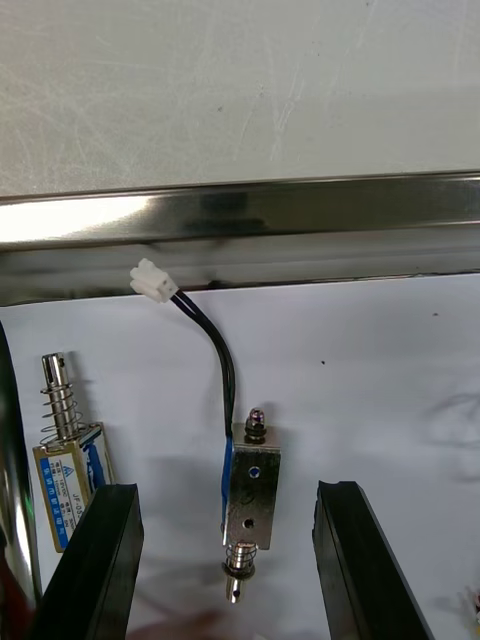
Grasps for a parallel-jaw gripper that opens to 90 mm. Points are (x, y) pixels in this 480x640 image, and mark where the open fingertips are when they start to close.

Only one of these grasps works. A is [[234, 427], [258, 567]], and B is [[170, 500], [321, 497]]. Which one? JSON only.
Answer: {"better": "B", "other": "too_narrow"}

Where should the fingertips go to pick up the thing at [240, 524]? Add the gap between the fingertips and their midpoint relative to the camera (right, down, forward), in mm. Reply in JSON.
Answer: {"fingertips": [[184, 496], [304, 506]], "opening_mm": 36, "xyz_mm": [4, 57, 117]}

